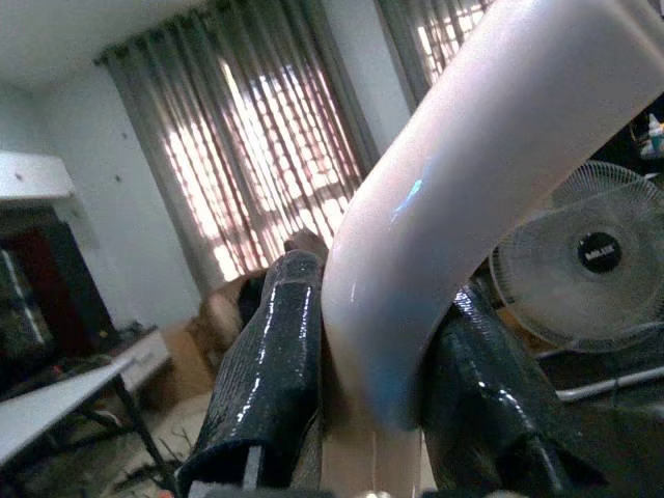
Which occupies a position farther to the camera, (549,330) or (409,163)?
(549,330)

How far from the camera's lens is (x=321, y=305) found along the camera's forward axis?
0.240 feet

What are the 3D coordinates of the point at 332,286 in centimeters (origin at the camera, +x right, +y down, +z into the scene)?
(0.0, 0.7, 7.0)

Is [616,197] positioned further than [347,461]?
Yes

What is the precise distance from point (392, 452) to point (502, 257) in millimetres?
953

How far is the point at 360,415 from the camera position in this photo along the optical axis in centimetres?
7.0

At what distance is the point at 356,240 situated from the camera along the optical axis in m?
0.066

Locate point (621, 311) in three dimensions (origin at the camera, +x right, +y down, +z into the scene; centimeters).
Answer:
(63.2, 14.5, 92.0)

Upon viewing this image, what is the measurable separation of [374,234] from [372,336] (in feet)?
0.053

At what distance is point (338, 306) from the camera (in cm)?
6.8

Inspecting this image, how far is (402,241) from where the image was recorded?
0.062m

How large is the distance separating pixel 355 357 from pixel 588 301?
3.364ft

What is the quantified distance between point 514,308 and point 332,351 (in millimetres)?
979

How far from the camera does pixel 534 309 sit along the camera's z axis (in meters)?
0.942

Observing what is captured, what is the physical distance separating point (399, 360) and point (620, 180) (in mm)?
1085

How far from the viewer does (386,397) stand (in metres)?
0.068

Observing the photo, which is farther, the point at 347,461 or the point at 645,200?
the point at 645,200

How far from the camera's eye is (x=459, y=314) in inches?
2.60

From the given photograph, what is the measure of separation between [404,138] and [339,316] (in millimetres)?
31

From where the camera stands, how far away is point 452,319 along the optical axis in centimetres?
6.6

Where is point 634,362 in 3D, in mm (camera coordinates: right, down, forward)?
(696, 270, 972)
